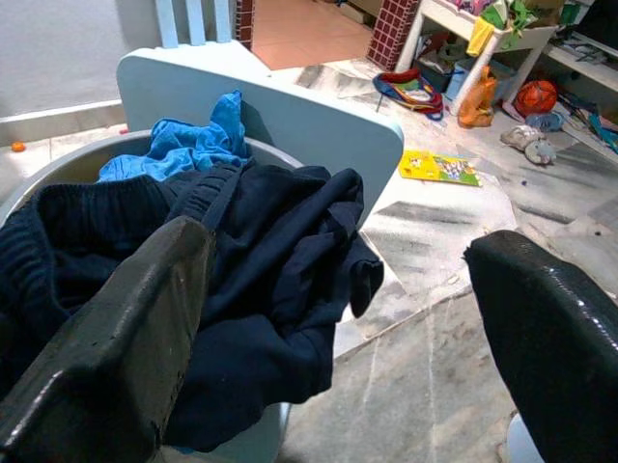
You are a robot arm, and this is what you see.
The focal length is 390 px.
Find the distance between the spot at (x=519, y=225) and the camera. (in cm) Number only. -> 129.4
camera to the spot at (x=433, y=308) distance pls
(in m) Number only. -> 1.023
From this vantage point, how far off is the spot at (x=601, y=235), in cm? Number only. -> 131.9
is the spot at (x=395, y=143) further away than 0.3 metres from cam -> Yes
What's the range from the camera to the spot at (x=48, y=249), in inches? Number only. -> 8.8
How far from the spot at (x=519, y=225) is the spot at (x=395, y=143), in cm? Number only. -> 103.8
